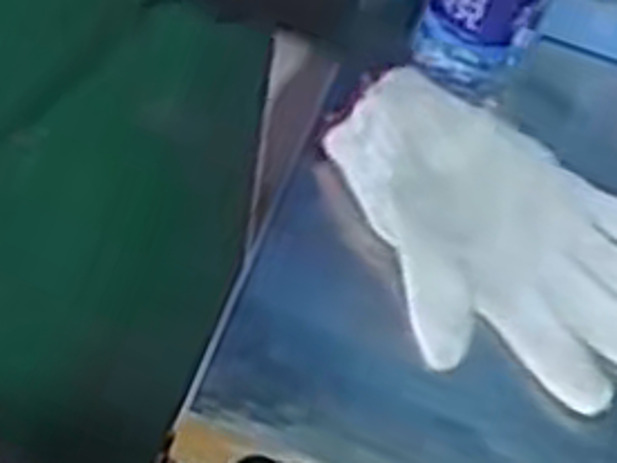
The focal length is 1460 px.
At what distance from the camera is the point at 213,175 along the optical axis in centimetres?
139.3

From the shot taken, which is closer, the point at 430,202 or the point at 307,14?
the point at 307,14

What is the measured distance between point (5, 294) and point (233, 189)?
251 millimetres

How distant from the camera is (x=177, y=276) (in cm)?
140.2

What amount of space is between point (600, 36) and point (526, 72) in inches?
2.25

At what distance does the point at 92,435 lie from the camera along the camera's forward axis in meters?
1.392

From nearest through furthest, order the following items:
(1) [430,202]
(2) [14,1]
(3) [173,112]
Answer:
(2) [14,1] → (1) [430,202] → (3) [173,112]

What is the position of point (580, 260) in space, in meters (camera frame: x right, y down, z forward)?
(0.135, 0.014, 0.765)

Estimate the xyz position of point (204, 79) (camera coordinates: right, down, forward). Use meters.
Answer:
(-0.098, -0.144, 1.374)

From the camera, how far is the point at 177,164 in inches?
54.92

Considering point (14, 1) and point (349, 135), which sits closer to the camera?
point (14, 1)

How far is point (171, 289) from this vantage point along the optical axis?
4.588ft

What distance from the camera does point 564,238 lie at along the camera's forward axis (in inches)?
30.23

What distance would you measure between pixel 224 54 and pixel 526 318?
666 millimetres

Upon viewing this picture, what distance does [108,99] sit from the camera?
1395 millimetres

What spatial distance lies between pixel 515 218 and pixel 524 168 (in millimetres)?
27

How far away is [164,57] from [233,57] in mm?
68

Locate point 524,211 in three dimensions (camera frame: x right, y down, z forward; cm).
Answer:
(10.9, -1.1, 77.2)

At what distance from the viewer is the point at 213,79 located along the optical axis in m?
1.373

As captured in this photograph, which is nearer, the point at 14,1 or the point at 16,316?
the point at 14,1

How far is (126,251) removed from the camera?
1.407m

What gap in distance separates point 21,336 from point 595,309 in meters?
0.782

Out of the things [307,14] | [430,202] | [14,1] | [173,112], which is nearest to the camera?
[307,14]
